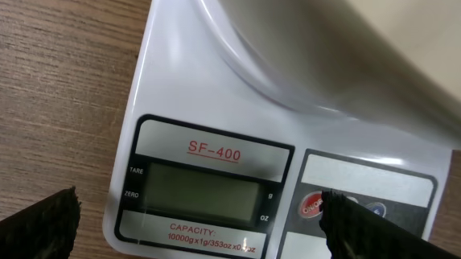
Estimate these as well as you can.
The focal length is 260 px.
Getting the fingertips onto the white scale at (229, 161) requires moving 1 centimeter to the right, 1 centimeter up and 2 centimeters forward.
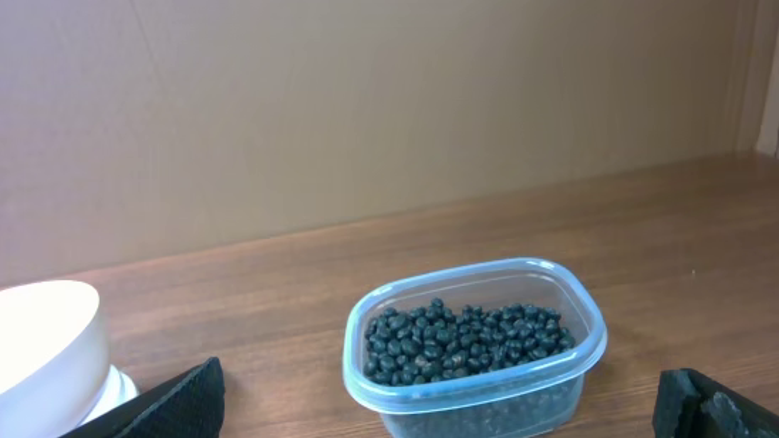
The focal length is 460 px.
Getting the fingertips onto the bowl at (457, 415) requires moving 0 centimeters to the right, 14 centimeters down and 12 centimeters forward.
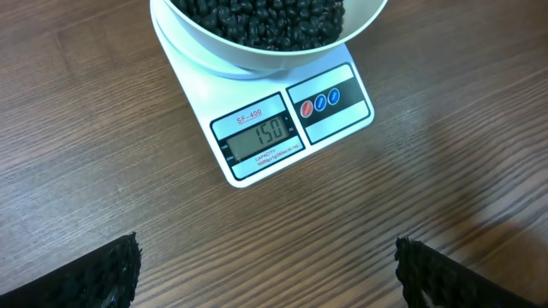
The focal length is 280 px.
Getting the fingertips onto the white bowl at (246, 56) requires moving 2 centimeters to the left, 5 centimeters up and 11 centimeters forward.
